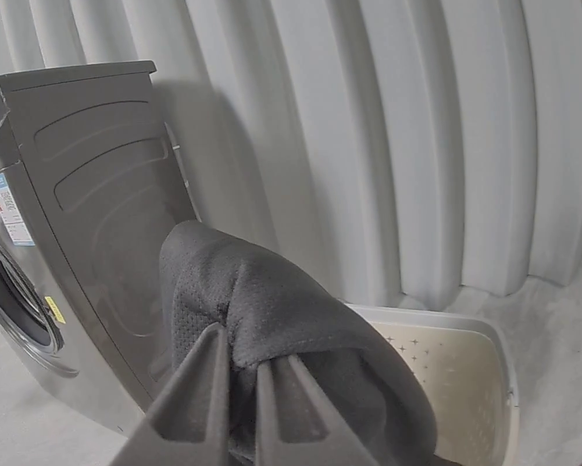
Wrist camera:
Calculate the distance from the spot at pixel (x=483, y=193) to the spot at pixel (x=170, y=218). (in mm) About 767 mm
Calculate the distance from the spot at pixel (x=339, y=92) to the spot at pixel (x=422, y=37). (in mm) About 217 mm
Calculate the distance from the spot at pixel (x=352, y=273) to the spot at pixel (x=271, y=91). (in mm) About 568 mm
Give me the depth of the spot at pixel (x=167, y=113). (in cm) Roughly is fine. About 70 cm
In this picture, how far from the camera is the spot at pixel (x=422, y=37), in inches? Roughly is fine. About 21 in
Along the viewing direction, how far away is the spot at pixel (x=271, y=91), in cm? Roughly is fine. About 68 cm
